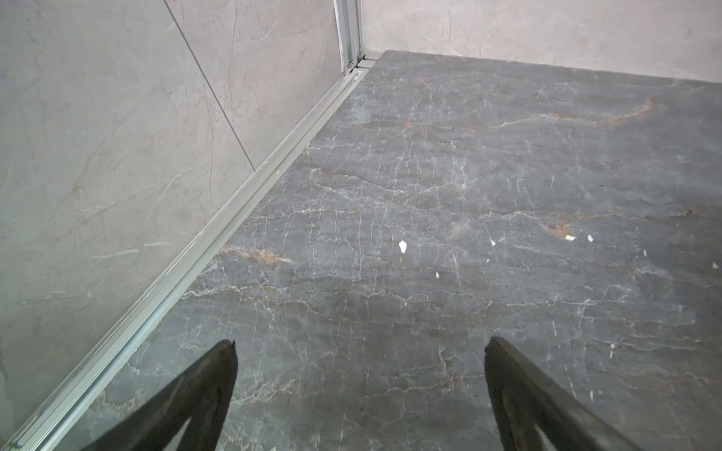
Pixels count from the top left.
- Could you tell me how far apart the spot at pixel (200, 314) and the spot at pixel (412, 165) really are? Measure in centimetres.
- ~22.2 cm
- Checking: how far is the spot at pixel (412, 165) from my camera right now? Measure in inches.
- ~10.2 in
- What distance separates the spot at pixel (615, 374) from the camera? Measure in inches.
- ~5.7 in
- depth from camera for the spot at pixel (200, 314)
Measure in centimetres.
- ~19.3 cm
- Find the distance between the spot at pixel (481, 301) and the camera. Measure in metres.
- ~0.176 m
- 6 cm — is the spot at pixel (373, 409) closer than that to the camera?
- No
